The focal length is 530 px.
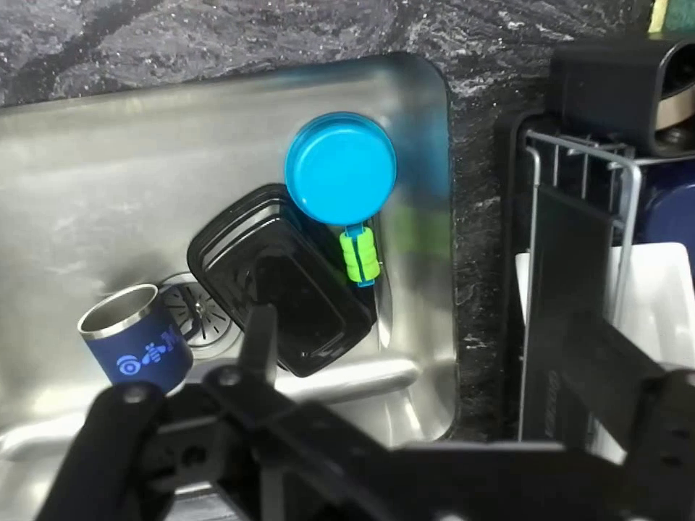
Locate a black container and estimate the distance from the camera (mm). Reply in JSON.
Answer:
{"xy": [295, 289], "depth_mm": 568}

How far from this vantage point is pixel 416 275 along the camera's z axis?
23.61 inches

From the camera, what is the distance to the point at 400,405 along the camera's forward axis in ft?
2.103

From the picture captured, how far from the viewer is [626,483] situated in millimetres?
78

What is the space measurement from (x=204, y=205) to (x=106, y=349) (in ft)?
0.569

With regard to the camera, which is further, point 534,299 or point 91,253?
point 91,253

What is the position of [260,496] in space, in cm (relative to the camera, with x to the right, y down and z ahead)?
(-1.7, 4.5, 10.0)

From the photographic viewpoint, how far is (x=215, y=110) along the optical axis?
50.7cm

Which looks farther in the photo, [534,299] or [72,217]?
[72,217]

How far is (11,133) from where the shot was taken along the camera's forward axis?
0.484m

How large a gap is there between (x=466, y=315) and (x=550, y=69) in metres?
0.228

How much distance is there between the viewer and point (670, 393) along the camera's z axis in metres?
0.114

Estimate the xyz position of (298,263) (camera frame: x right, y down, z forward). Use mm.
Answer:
(-52, 3, 554)

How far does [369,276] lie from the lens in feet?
1.952

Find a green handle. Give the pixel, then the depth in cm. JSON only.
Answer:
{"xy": [360, 256], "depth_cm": 57.9}

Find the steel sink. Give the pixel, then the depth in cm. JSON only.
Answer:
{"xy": [6, 181], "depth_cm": 50.0}

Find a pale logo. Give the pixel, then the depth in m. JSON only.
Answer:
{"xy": [153, 354], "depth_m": 0.540}

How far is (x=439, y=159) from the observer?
0.473m

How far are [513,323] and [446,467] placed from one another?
0.413m

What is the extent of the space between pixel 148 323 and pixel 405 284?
0.287 meters
